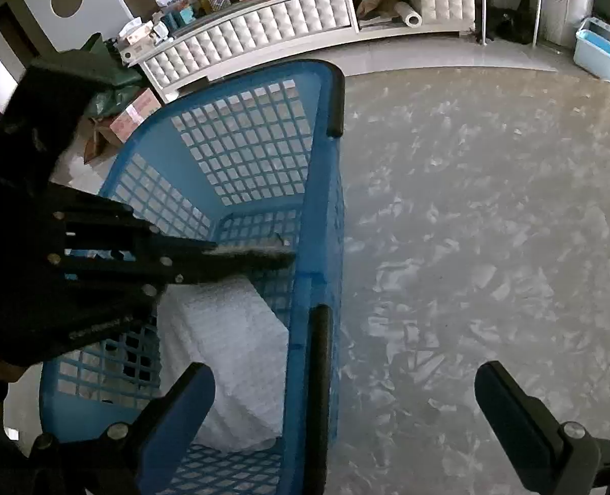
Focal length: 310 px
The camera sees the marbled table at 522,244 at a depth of 214 mm.
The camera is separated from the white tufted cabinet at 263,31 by 1265 mm.
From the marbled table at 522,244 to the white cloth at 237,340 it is 237 mm.
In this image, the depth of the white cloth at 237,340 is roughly 202 mm.
